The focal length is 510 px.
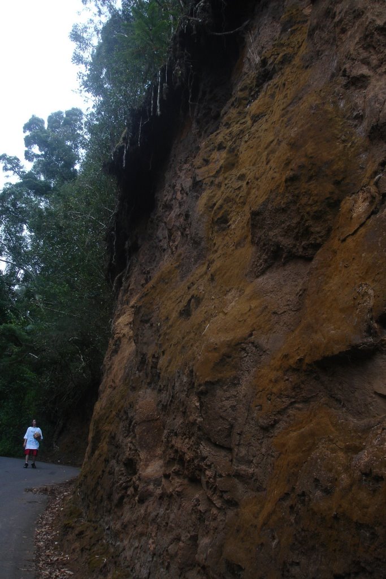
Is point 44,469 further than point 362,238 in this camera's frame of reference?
Yes

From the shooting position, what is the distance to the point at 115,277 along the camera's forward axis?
42.8 feet

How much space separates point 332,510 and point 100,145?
1454 cm

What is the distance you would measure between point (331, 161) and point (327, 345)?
168cm

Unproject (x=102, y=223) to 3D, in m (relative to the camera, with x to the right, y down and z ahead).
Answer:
(-3.10, -2.26, 17.41)

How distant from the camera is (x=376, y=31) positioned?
4.33 metres

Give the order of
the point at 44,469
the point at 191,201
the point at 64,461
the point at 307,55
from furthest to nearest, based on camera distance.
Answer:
the point at 64,461
the point at 44,469
the point at 191,201
the point at 307,55

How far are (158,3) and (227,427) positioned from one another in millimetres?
9036

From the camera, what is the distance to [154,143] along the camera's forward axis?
10023 millimetres

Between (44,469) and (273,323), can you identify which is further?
(44,469)

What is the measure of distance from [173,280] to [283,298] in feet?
9.66

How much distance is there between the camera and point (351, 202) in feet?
13.1

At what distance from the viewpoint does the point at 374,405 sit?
10.3 feet

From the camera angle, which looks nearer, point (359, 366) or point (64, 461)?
point (359, 366)

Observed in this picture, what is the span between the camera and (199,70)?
28.4 feet

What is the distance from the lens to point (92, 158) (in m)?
18.5

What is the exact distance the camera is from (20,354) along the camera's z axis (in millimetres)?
23000

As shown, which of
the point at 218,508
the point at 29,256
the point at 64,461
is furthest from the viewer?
the point at 29,256

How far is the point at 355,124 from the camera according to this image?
170 inches

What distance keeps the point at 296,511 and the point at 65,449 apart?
68.2ft

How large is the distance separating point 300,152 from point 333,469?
2769mm

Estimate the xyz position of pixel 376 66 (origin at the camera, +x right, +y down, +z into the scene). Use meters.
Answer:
(1.57, -1.91, 4.34)

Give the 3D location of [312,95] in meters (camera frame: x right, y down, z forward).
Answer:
(1.14, -1.84, 4.81)
